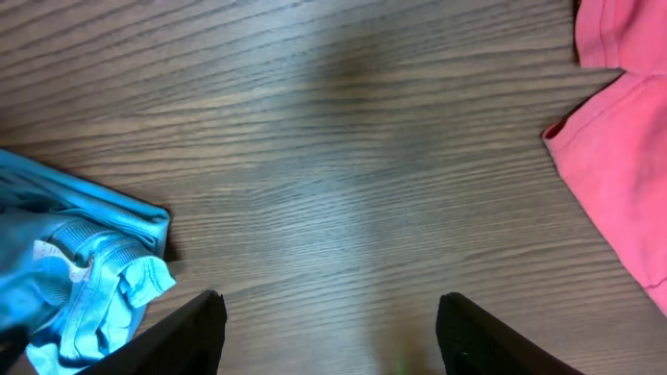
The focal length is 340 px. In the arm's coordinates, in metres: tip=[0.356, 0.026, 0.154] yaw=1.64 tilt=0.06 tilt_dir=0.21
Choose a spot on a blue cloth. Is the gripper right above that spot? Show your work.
Blue cloth: pixel (66, 217)
Going straight down, the gripper lands at: (329, 128)
Offset right in the image ≈ -0.195 m
Offset up in the image ≈ -0.060 m
Image right, in the arm's axes = (cos(yaw), sin(yaw)) = (cos(1.64), sin(1.64)) = (-0.069, 0.998)
Image up, in the arm's axes = (-sin(yaw), cos(yaw)) = (-0.998, -0.069)
Move = offset right * image right + offset up * image up = -0.195 * (-0.069, 0.998) + (-0.060) * (-0.998, -0.069) = (0.073, -0.190) m
Goal = tip + move = (0.356, 0.026) + (0.073, -0.190) = (0.429, -0.164) m
Length of the move = sqrt(0.073^2 + (-0.190)^2) = 0.204 m
Lined up (within 0.02 m)? 0.204 >= 0.02, so no
